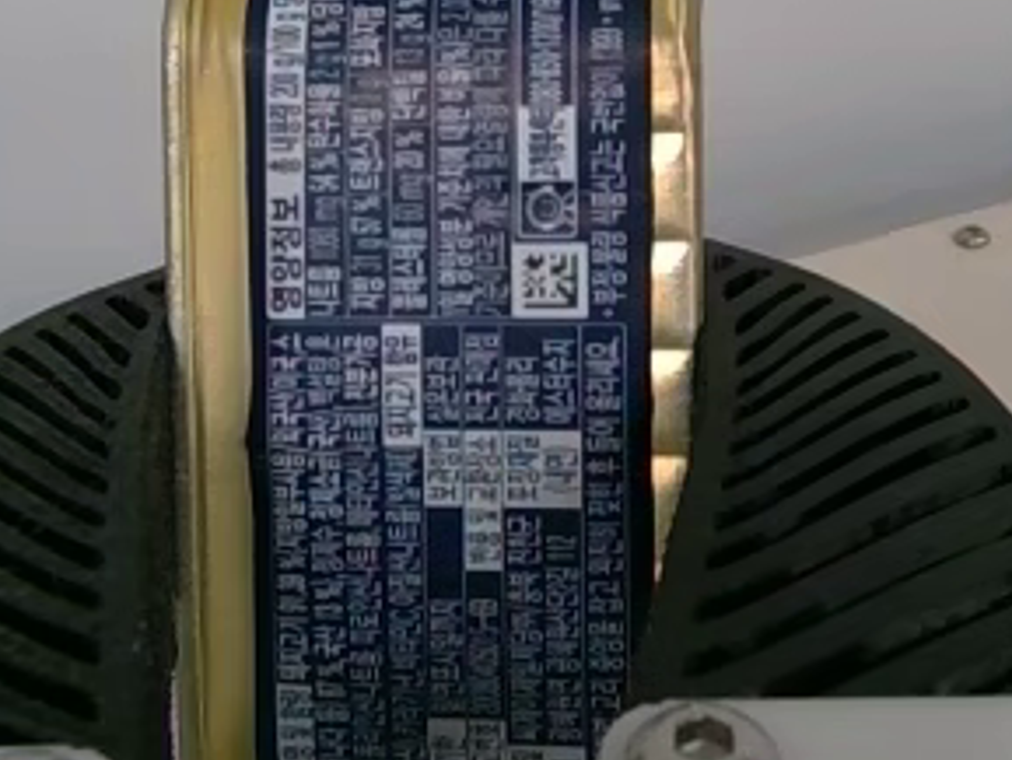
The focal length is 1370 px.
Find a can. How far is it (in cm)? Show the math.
Pixel: (449, 383)
Edge pixels: (177, 385), (692, 379)
Span in pixels = √((692 - 177)² + (385 - 379)²) = 515 px
True span ≈ 4.3 cm
Distance = focal length × true span / span in pixels = 1370 × 4.3 / 515 = 11.4 cm
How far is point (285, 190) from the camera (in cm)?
11.3
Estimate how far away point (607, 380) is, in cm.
11.2
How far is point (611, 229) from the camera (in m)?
0.11
